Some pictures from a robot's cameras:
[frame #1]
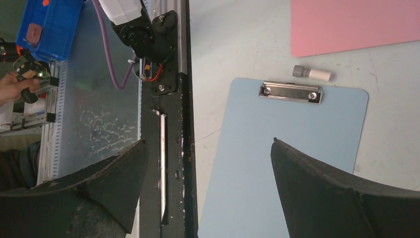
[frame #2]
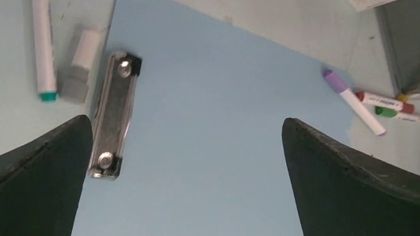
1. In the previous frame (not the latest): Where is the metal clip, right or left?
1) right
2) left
1
